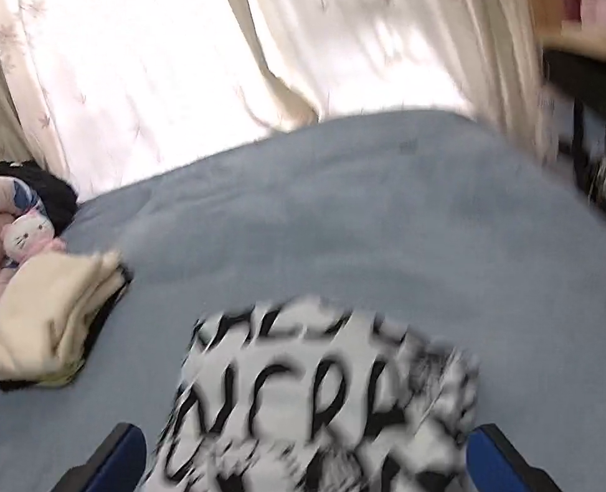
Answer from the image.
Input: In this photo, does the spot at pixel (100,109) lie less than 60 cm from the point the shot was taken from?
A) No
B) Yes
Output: A)
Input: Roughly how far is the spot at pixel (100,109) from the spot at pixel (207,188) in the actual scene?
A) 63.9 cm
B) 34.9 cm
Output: A)
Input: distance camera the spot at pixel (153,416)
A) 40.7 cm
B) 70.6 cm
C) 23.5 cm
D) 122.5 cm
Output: A)
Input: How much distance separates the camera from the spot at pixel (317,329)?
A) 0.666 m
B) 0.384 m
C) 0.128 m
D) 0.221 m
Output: B)
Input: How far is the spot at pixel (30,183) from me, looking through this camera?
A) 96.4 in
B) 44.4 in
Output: B)
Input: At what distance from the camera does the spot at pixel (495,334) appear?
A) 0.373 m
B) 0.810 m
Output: A)
